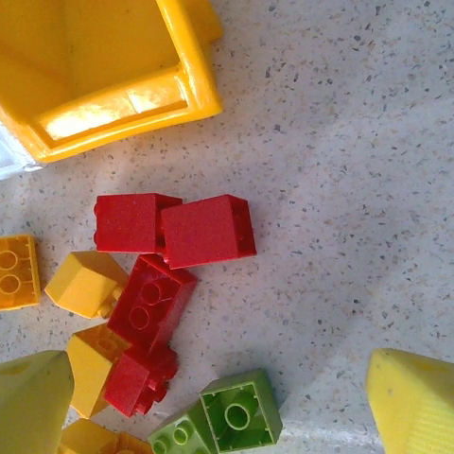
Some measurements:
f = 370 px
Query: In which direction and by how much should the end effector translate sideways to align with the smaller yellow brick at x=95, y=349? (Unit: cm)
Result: Left by 6.8 cm.
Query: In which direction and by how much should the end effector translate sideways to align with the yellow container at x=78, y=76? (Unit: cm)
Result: Left by 9.3 cm.
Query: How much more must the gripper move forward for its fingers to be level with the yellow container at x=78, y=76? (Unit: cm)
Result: Approximately 19.9 cm.
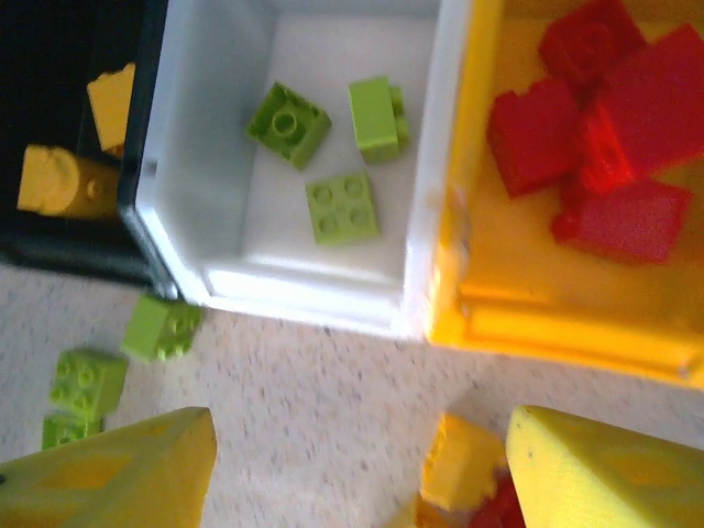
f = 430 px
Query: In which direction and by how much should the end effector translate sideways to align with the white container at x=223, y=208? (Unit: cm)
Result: Left by 6.7 cm.
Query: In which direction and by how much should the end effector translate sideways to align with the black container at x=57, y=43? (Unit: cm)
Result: Left by 17.3 cm.
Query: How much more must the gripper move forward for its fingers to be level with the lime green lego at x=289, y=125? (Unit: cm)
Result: Approximately 16.4 cm.
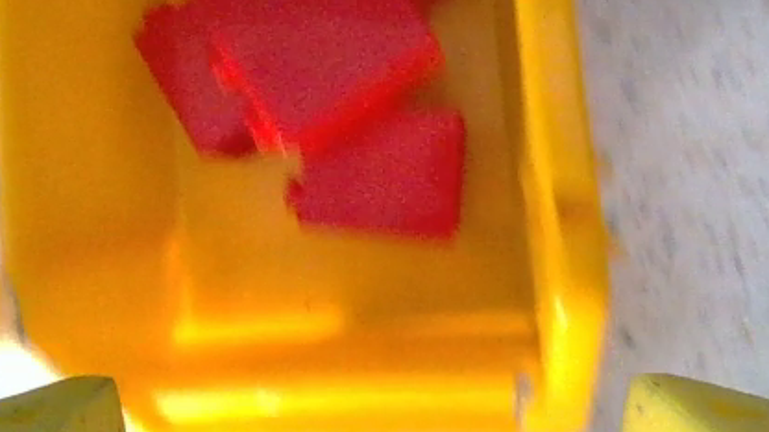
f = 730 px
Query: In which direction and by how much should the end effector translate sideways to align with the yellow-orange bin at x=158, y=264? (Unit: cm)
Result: Left by 5.6 cm.
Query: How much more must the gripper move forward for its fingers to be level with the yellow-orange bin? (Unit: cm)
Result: Approximately 9.3 cm.
